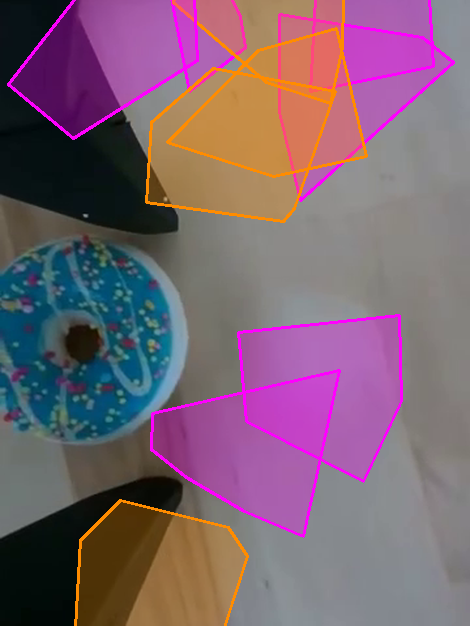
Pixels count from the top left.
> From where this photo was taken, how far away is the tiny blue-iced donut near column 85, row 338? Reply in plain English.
Estimated at 8.5 centimeters.
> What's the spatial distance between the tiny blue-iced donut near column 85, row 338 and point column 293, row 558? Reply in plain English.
roughly 6.5 centimeters
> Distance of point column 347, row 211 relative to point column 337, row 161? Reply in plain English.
They're about 1.2 centimeters apart.
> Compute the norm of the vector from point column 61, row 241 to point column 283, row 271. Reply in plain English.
About 4.8 centimeters apart.
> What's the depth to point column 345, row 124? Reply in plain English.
Around 9.8 centimeters.
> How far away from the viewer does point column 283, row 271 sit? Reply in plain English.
It's 9.7 centimeters away.
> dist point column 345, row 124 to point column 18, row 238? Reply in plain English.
Around 8.3 centimeters, point to point.
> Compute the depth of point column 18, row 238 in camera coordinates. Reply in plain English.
Maybe 10.4 centimeters.
